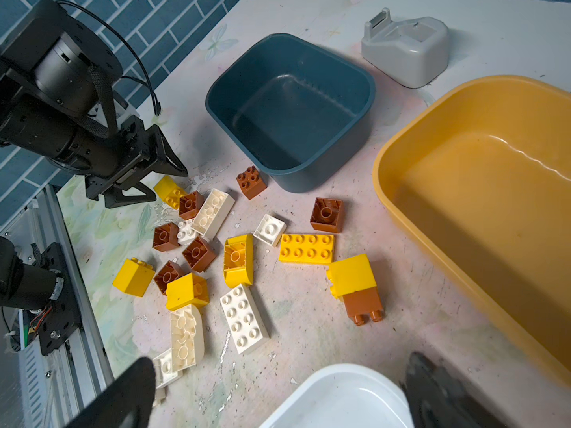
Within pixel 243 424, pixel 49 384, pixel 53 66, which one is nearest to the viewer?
pixel 53 66

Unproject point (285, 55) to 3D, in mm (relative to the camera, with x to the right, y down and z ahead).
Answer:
(-1, -236, 426)

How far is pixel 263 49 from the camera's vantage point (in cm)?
42.4

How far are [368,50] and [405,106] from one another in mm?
105

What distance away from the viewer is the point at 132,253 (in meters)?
0.425

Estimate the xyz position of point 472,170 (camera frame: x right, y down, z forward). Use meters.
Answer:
(0.195, -0.043, 0.288)

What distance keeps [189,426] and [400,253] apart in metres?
0.285

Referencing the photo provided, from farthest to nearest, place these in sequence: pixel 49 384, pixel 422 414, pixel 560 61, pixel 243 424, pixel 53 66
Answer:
pixel 49 384 > pixel 560 61 > pixel 243 424 > pixel 53 66 > pixel 422 414

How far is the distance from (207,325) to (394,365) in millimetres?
211

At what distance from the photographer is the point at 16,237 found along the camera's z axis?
562 mm

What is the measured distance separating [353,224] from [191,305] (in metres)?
0.213

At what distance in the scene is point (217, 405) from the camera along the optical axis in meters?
0.281

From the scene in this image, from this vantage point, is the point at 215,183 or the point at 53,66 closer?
the point at 53,66

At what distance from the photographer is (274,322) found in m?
0.297

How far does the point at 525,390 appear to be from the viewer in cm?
21.1

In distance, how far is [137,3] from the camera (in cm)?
57.2

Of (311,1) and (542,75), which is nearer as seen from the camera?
(542,75)

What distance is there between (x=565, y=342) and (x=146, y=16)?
83.0cm

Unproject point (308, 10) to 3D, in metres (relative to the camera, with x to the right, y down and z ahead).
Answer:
(0.044, -0.378, 0.534)

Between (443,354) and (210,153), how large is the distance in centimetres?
40.3

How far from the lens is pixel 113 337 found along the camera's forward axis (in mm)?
367

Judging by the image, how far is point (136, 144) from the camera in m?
0.310

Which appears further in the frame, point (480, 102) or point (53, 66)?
point (480, 102)
